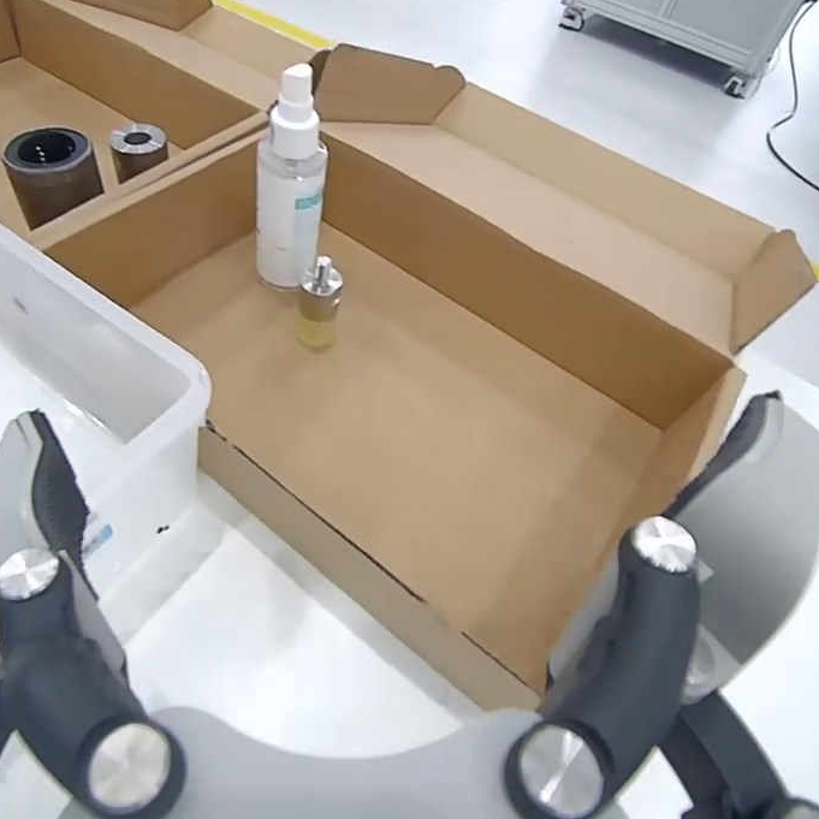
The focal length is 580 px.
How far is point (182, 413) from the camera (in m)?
0.21
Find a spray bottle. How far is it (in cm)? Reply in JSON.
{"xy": [292, 185], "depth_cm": 32.3}
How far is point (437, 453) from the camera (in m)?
0.33
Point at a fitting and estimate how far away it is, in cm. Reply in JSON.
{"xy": [318, 306], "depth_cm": 33.8}
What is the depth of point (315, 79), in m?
0.40
